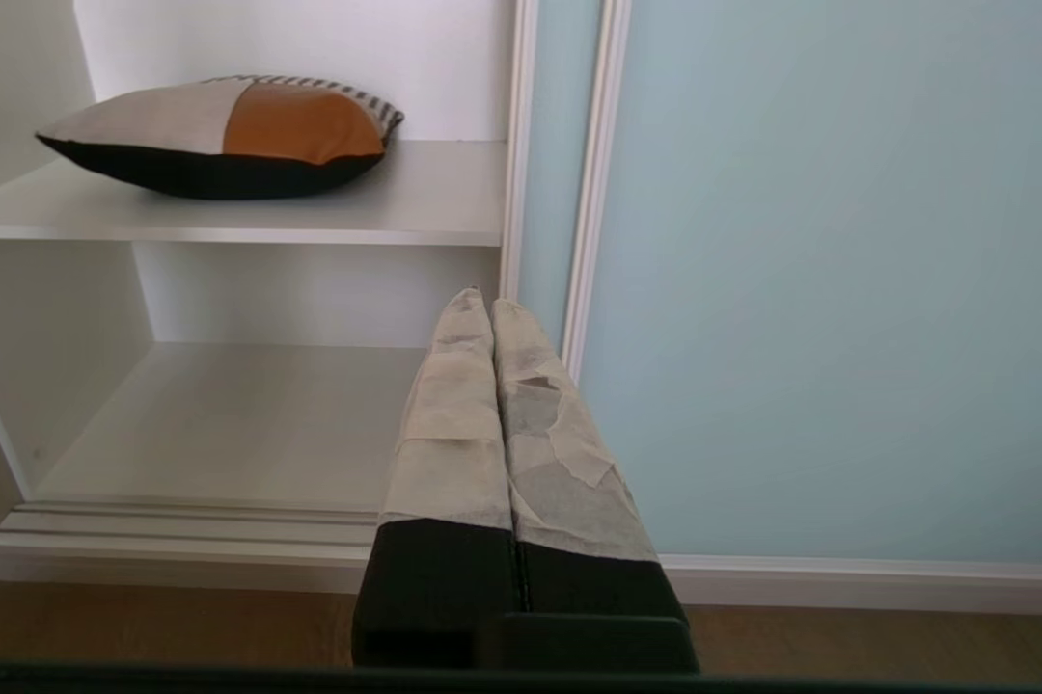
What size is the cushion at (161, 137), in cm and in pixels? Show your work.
Real size ~ 39.7 cm
Edges: (38, 137), (389, 137)
Size in the image = 389 - 38 = 351 px
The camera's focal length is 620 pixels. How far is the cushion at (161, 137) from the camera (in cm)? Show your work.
Distance = focal length * real size / size in the image = 620 * 39.7 / 351 = 70.1 cm
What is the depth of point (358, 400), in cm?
114.6
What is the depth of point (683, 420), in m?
0.756
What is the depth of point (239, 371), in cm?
120.5
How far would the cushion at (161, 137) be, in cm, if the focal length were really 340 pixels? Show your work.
Distance = focal length * real size / size in the image = 340 * 39.7 / 351 = 38.5 cm
